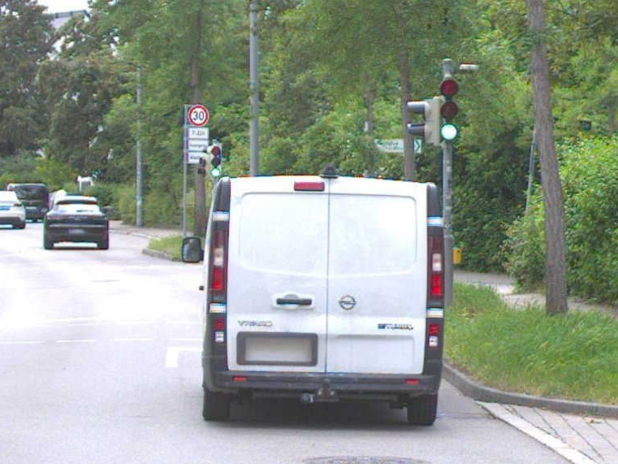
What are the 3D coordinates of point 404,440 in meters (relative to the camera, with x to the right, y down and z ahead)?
(0.68, 1.49, 19.94)

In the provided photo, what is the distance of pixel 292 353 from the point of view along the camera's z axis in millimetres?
20665

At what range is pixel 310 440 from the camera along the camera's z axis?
19796mm

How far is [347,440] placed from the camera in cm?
1988

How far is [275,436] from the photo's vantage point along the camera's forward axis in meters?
19.9

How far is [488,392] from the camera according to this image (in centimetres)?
2532

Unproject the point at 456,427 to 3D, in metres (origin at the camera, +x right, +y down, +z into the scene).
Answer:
(1.13, 1.48, 21.21)

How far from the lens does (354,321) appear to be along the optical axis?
2065cm

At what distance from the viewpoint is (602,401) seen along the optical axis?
75.6ft

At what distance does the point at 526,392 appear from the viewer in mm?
24393

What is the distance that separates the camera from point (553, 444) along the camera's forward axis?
19.6 m
